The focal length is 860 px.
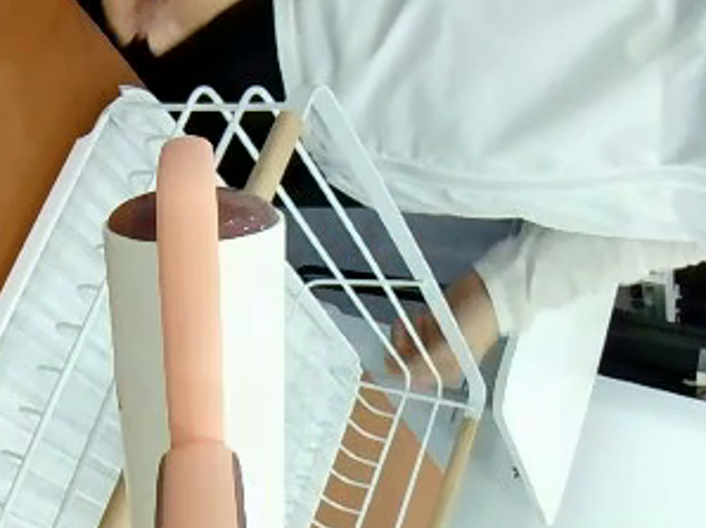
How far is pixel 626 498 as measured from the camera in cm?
158.2

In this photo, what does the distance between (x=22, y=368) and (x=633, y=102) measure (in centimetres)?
40.3

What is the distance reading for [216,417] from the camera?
0.156 metres

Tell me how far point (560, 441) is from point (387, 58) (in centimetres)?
101.7

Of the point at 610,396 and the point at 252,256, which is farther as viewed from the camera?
the point at 610,396

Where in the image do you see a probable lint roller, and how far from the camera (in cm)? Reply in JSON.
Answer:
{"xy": [200, 375], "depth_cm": 15.2}

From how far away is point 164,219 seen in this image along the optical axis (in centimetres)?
14.9

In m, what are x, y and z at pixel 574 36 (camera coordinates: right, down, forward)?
(0.144, -0.146, 0.529)

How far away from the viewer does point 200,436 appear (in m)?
0.154

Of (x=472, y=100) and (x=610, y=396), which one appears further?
(x=610, y=396)

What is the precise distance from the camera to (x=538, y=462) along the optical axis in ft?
4.371

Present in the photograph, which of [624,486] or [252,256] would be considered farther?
[624,486]

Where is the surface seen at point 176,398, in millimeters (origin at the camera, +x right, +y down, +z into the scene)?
(-32, 25, 153)

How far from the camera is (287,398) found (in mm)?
655

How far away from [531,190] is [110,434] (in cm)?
33.0

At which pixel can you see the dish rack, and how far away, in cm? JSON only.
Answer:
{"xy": [13, 469], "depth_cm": 45.3}

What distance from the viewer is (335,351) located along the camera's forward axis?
779 millimetres

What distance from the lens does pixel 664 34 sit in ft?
1.652
